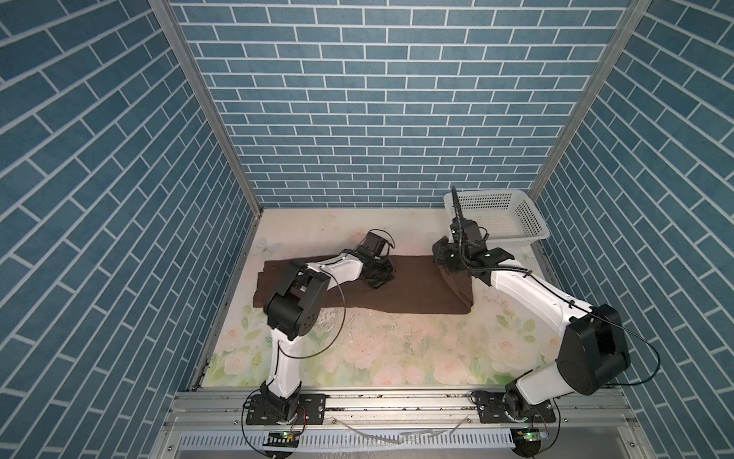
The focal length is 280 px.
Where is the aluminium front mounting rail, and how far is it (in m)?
(221, 409), 0.766 m
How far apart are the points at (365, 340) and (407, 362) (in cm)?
14.2
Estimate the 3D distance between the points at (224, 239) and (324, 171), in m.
0.45
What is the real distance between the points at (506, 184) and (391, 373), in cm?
87.1
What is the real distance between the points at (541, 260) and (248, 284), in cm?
111.8
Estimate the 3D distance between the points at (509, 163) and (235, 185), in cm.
107.1
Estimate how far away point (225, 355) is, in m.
0.85
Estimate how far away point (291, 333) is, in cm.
53.7
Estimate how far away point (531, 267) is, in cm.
105.9
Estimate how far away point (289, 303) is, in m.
0.54
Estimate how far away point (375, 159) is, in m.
1.07
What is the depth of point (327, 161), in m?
1.08
